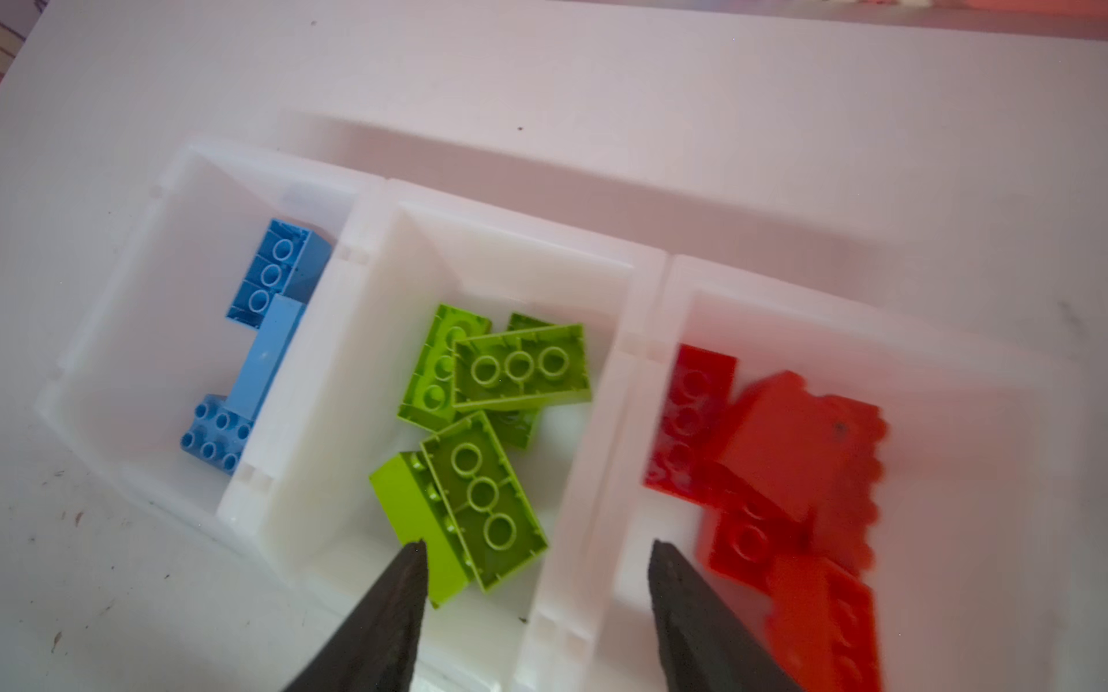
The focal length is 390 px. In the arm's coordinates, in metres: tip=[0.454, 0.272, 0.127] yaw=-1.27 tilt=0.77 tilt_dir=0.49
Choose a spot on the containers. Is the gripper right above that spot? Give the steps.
Containers: at (509, 230)
Spot straight below the gripper: (546, 539)
Gap right in the picture ≈ -0.013 m
Gap up in the picture ≈ 0.104 m
Picture right, in the arm's axes = (cos(yaw), sin(yaw)) = (cos(-1.27), sin(-1.27)) = (0.296, -0.955)
Picture up, in the arm's axes = (-sin(yaw), cos(yaw)) = (0.955, 0.296)
Move = gap right * picture right + gap up * picture up = -0.013 * (0.296, -0.955) + 0.104 * (0.955, 0.296) = (0.095, 0.043) m
New position = tip + move = (0.454, 0.272) + (0.095, 0.043) = (0.549, 0.315) m
Distance to move = sqrt(0.095^2 + 0.043^2) = 0.104 m
Lined up (within 0.02 m)? 0.104 >= 0.02, so no
